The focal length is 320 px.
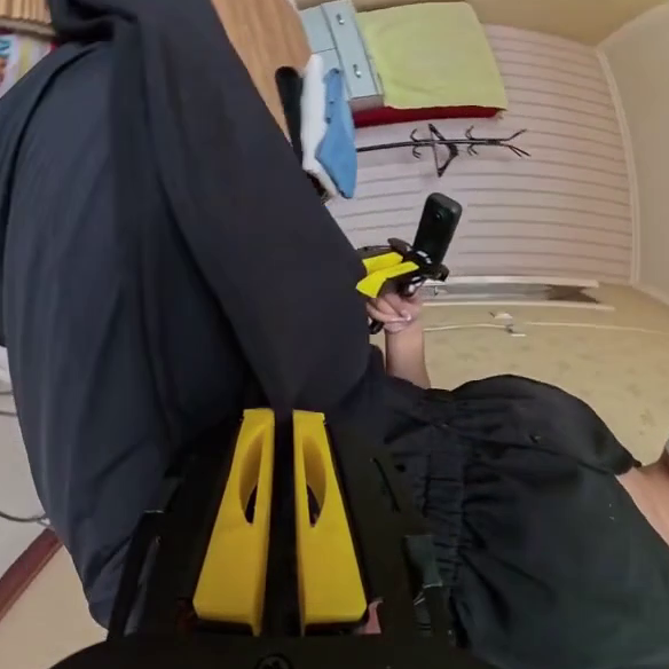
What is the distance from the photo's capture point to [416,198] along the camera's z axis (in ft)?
8.793

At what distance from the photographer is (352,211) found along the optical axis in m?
2.860

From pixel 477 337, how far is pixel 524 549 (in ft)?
4.599

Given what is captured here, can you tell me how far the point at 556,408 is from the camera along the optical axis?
345mm

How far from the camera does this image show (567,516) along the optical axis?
0.695ft

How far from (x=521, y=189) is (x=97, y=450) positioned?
316.3 cm

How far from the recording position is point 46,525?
582mm

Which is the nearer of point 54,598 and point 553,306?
point 54,598

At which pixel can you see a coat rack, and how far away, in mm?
[446, 146], 2398 mm

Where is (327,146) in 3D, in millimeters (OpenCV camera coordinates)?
(-7, -553, 886)

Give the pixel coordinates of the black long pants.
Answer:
(158, 236)

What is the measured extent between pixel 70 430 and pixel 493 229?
3.064 m

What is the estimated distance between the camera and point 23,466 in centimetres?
56.1

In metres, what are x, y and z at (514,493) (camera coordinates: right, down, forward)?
(0.165, 0.128, 0.238)

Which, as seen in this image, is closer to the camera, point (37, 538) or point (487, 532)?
point (487, 532)

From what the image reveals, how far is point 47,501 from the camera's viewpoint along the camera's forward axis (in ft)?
0.570

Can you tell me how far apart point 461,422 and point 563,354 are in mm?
1251

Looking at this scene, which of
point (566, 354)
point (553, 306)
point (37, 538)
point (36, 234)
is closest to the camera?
point (36, 234)

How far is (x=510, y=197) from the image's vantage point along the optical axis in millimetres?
2485
